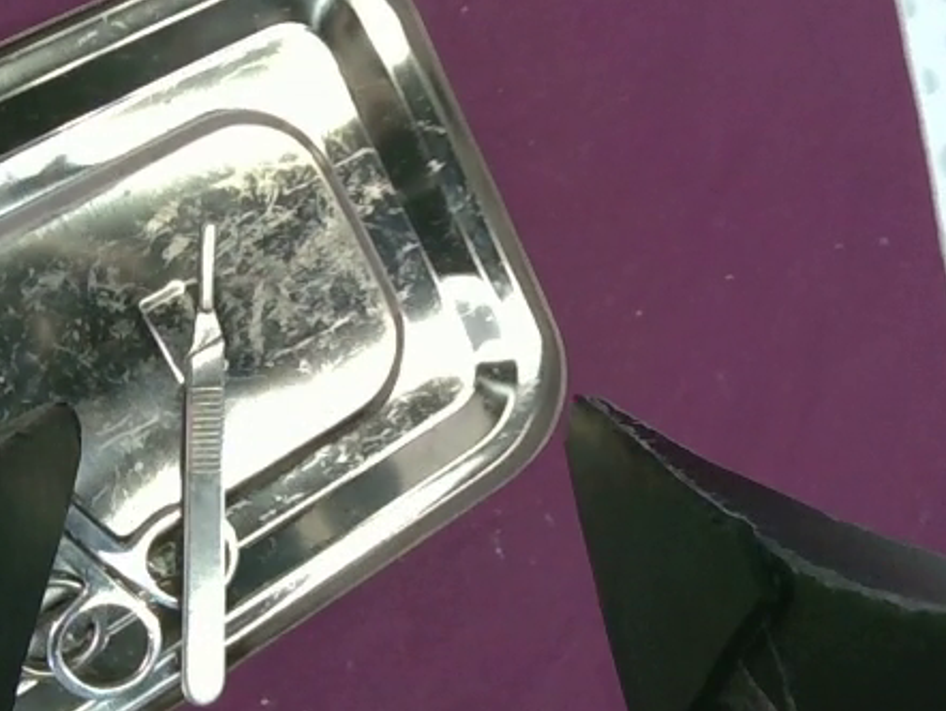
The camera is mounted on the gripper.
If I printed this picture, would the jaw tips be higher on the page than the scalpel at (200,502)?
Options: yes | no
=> yes
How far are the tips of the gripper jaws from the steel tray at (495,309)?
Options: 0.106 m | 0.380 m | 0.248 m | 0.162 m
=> 0.106 m
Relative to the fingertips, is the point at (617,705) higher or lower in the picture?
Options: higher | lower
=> lower
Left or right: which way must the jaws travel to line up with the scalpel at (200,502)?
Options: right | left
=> left
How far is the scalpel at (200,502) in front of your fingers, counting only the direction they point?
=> 0.021 m.
